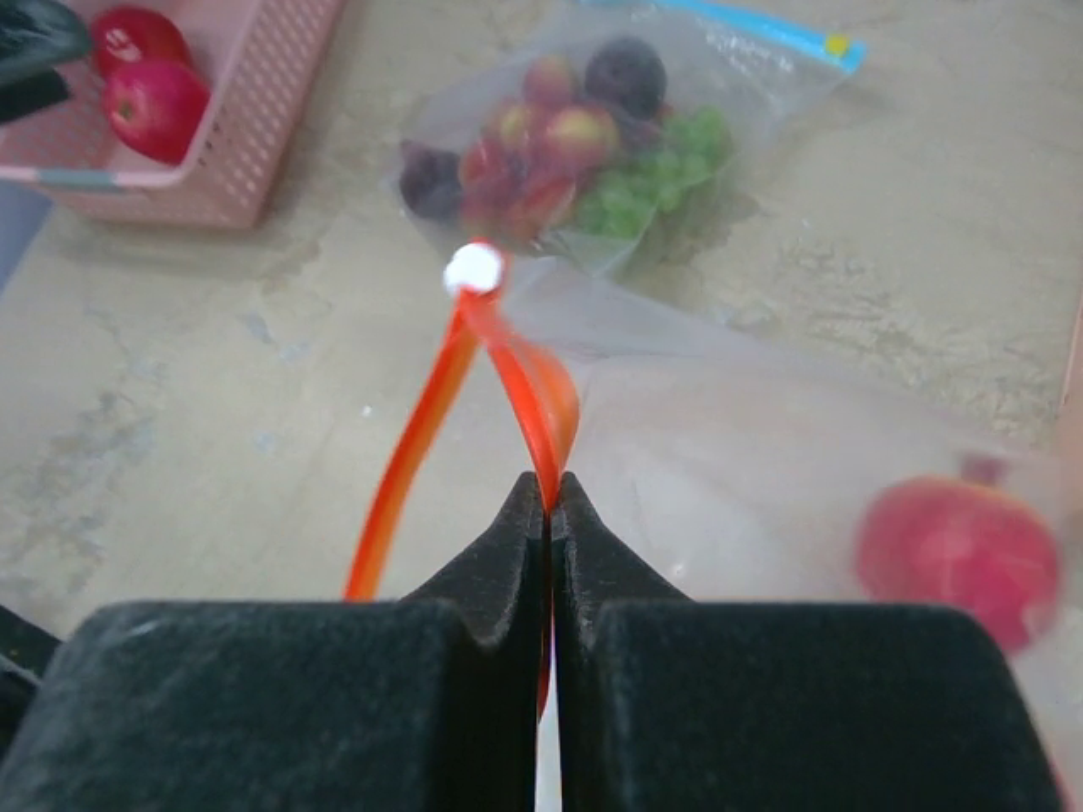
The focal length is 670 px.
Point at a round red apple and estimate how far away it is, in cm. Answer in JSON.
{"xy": [156, 100], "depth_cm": 51.2}
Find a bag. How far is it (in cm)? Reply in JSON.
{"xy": [584, 151], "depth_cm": 37.7}
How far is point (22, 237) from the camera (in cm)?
61.8
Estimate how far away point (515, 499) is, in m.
0.124
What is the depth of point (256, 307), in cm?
51.4
